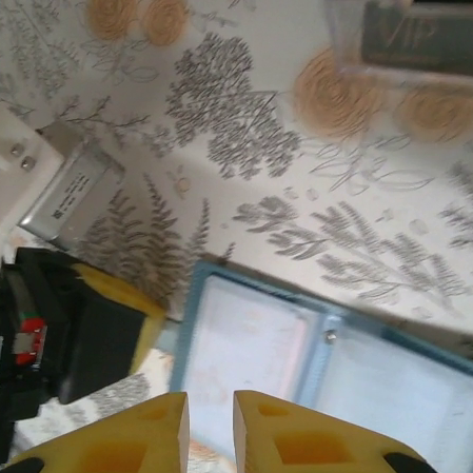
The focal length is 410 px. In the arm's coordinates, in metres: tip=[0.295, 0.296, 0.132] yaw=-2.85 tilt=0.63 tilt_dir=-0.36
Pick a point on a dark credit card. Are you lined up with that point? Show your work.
Dark credit card: at (451, 36)
Going straight down, the gripper lands at: (330, 311)
Error right in the picture ≈ 0.046 m
Error up in the picture ≈ 0.106 m
Picture right, in the arm's axes = (cos(yaw), sin(yaw)) = (cos(-2.85), sin(-2.85)) = (-0.958, -0.287)
Picture up, in the arm's axes = (-sin(yaw), cos(yaw)) = (0.287, -0.958)
Move = error right × picture right + error up × picture up = 0.046 × (-0.958, -0.287) + 0.106 × (0.287, -0.958) = (-0.014, -0.115) m
Target = tip + move = (0.295, 0.296) + (-0.014, -0.115) = (0.281, 0.181) m
Length of the move = √((-0.014)² + (-0.115)²) = 0.116 m
Lined up (within 0.02 m)? 0.116 ≥ 0.02, so no
